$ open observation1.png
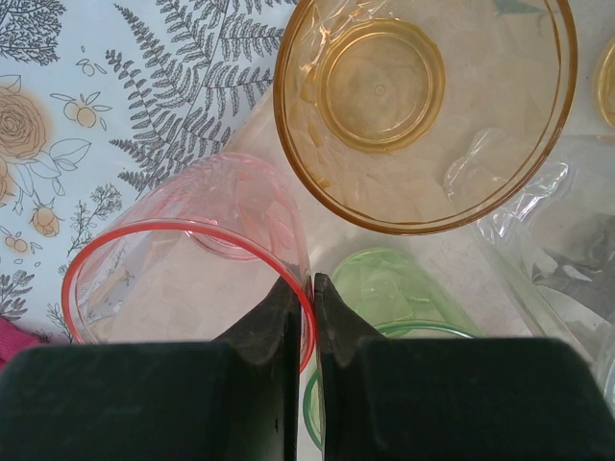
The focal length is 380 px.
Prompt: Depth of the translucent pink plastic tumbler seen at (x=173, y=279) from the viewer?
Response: 9.7 in

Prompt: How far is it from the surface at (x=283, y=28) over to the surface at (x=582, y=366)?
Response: 7.4 in

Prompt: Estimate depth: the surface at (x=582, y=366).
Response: 1.3 in

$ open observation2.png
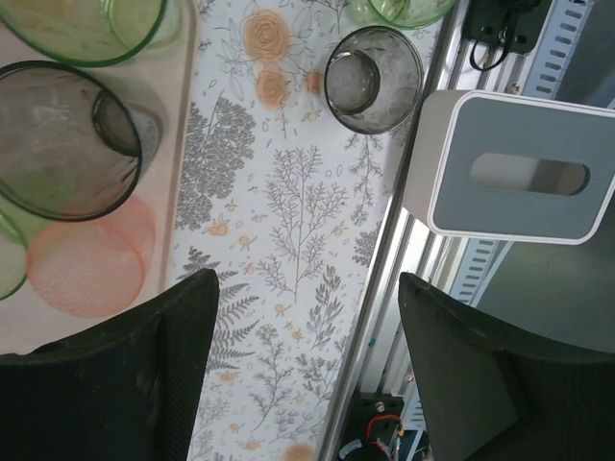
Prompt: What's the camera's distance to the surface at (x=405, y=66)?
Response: 11.5 in

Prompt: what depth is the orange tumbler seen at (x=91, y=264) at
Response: 11.4 in

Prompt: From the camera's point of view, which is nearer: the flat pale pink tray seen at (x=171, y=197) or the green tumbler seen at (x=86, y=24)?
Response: the green tumbler

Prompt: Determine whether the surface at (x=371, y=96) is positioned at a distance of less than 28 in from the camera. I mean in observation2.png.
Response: yes

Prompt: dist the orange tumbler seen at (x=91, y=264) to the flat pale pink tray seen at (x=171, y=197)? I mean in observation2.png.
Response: 3.7 in

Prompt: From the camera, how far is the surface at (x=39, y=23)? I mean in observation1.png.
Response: 7.3 in

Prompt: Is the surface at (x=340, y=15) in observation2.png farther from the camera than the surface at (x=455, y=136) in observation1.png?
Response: yes

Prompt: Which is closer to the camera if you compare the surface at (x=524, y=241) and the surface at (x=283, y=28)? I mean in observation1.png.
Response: the surface at (x=283, y=28)

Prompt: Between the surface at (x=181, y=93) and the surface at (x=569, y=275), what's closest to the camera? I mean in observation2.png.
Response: the surface at (x=181, y=93)

